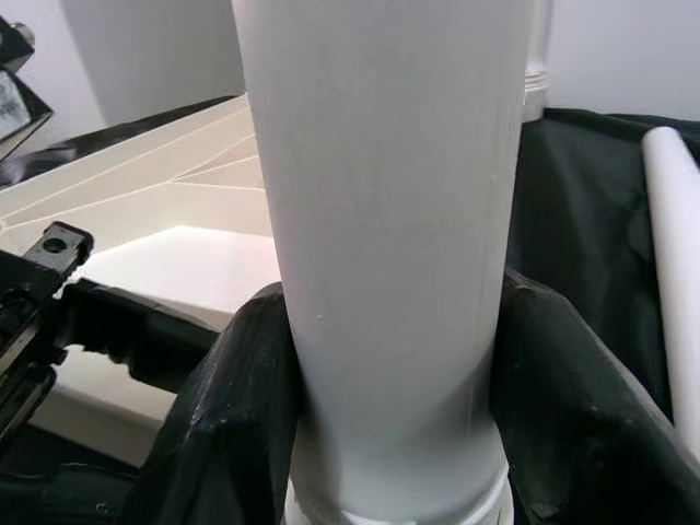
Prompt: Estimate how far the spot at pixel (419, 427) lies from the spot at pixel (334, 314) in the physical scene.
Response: 2.4 cm

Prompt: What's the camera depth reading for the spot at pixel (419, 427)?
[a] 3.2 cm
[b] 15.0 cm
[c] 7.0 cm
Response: [c]

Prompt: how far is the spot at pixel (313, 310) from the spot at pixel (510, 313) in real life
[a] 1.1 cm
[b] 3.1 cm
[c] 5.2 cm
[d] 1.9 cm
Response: [b]

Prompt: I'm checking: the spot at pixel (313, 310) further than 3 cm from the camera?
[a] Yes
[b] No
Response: [a]

